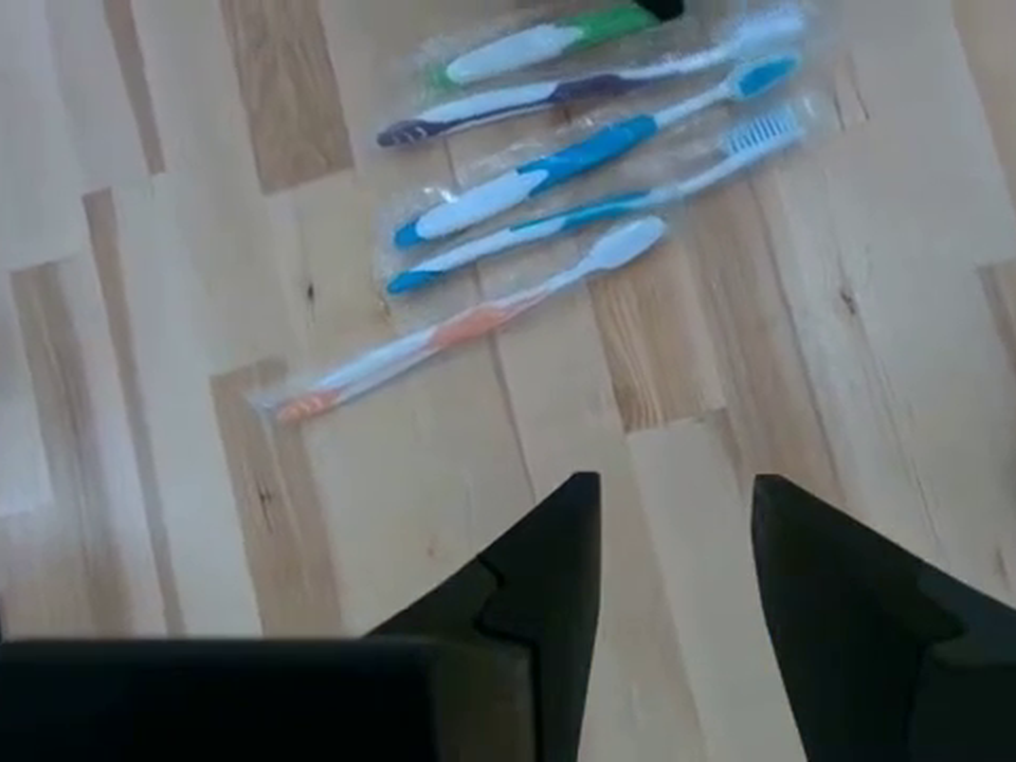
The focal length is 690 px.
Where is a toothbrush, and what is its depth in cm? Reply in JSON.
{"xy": [765, 73], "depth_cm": 28.9}
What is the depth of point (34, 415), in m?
0.32
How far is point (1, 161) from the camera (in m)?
0.33
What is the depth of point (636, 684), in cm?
28.2
